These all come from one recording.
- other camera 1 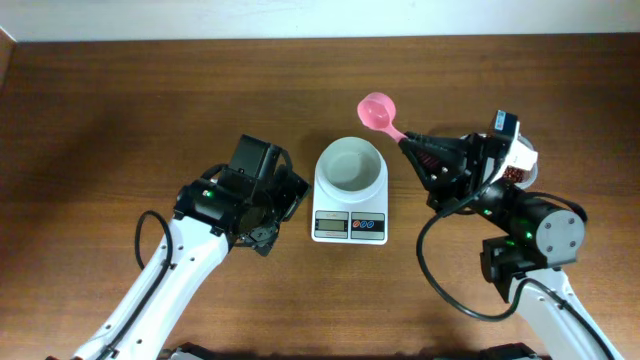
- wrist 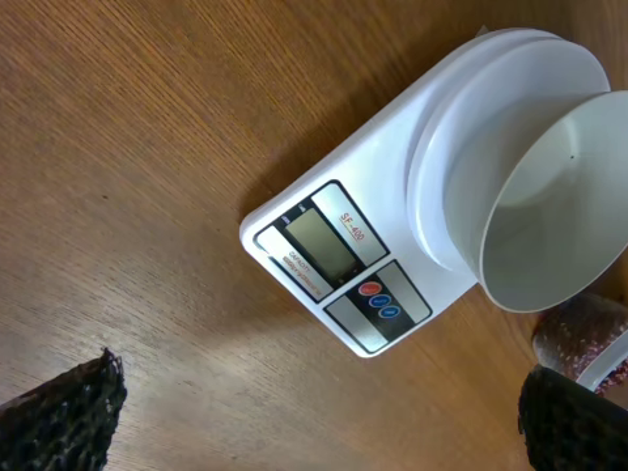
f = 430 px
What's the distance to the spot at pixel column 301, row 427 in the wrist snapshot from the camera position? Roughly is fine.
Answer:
Around 344mm
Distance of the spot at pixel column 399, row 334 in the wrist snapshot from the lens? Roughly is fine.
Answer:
Around 305mm
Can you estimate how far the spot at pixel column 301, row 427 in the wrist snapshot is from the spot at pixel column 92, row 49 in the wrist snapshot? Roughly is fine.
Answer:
Around 298mm
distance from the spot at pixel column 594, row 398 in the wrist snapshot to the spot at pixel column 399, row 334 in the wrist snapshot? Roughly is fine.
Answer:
Around 235mm
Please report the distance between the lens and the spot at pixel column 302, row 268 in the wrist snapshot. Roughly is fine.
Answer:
Around 248mm
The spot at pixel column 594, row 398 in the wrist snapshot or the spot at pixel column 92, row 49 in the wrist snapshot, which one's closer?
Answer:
The spot at pixel column 594, row 398 in the wrist snapshot
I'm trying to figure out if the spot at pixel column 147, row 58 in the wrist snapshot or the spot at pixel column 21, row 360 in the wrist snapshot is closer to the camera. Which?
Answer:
The spot at pixel column 147, row 58 in the wrist snapshot
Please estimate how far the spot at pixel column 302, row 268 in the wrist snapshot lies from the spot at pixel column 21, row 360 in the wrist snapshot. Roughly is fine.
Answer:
Around 157mm
